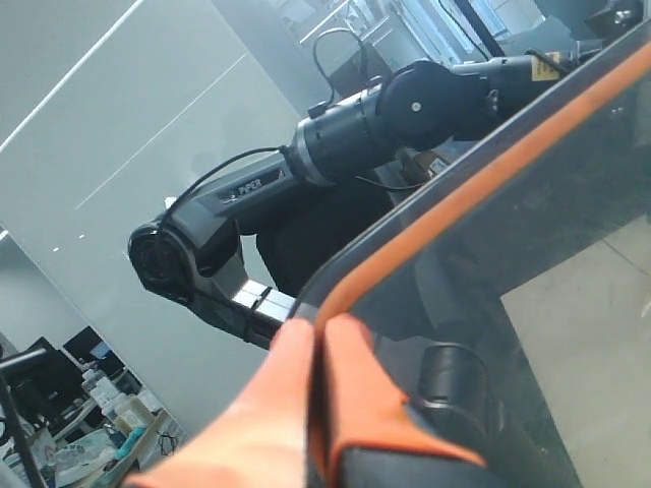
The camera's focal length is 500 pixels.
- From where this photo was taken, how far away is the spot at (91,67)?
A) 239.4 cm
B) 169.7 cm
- B)
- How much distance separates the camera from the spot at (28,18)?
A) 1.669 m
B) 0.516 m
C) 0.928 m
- A)
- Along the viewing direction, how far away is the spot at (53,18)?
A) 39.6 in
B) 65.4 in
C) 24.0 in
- B)
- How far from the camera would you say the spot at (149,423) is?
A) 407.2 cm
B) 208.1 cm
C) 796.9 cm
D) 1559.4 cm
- B)
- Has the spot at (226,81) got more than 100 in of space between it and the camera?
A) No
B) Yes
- A)
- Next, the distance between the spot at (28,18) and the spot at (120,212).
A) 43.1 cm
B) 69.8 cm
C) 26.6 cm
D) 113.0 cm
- B)
